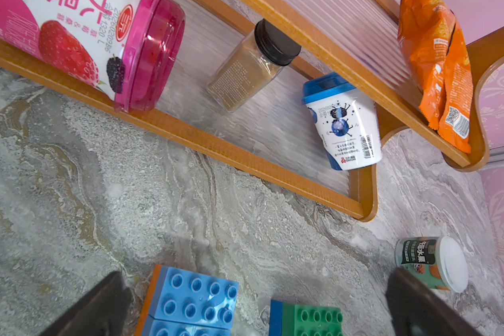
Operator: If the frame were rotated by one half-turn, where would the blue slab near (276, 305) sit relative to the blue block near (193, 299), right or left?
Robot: left
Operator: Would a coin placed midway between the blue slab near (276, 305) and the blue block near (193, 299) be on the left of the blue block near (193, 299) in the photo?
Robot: no
